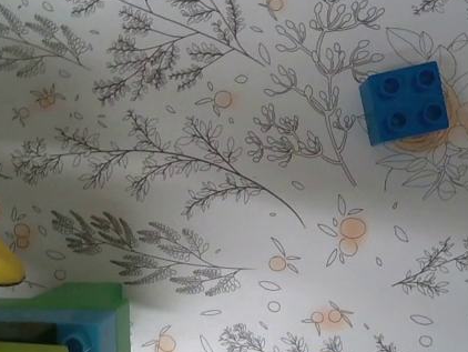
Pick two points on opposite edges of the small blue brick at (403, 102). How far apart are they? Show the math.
Real span ≈ 3.2 cm
Edges: (397, 69), (410, 136)
Apparent span = sqrt((410 - 397)^2 + (136 - 69)^2) = 68 px
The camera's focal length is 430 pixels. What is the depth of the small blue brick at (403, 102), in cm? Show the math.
Depth = focal length * real span / apparent span = 430 * 3.2 / 68 = 20.2 cm
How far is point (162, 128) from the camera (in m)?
0.228
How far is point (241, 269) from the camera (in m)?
0.228
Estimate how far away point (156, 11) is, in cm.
22.5
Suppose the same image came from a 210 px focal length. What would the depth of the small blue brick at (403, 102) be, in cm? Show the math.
Depth = focal length * real span / apparent span = 210 * 3.2 / 68 = 9.9 cm
